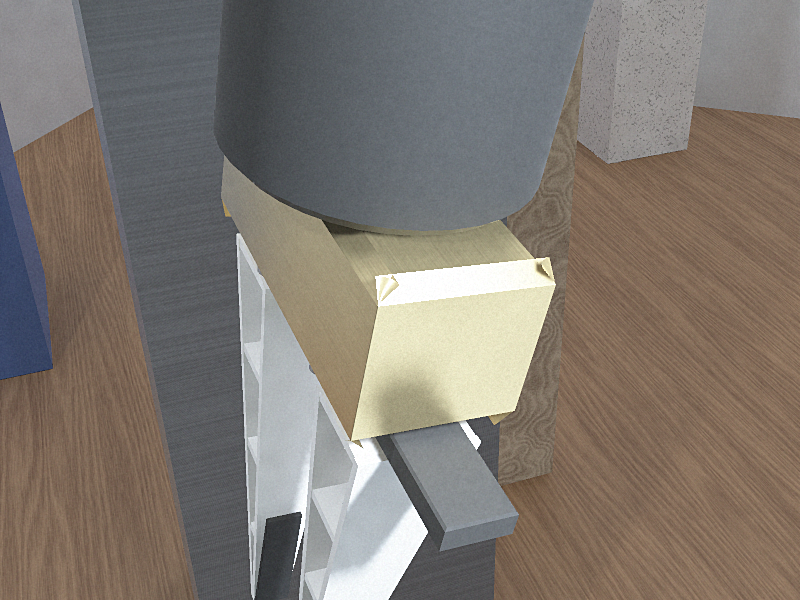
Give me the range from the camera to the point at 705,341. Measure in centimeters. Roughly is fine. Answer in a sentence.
That's 178 cm.

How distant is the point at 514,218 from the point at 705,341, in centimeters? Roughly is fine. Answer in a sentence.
They're about 70 cm apart.

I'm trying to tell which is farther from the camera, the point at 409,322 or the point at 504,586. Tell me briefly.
Farther: the point at 504,586

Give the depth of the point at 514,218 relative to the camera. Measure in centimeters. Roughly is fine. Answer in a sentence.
It's 124 cm away.

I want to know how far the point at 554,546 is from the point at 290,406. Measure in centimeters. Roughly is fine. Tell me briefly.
Approximately 120 cm.

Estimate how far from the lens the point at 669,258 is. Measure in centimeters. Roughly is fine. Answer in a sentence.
Its depth is about 203 cm.

